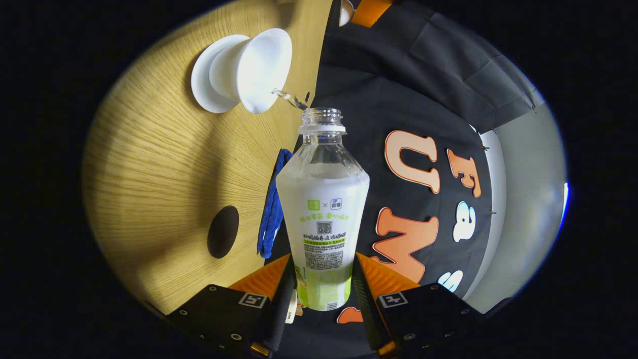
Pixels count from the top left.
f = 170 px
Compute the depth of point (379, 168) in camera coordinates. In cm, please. ~44.1 centimeters
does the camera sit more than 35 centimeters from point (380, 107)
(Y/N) Y
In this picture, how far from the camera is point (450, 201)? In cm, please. ~42.5 centimeters
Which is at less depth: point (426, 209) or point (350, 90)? point (426, 209)
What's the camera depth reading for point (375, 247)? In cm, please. ~37.1 centimeters
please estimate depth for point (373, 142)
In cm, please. ~46.4 centimeters
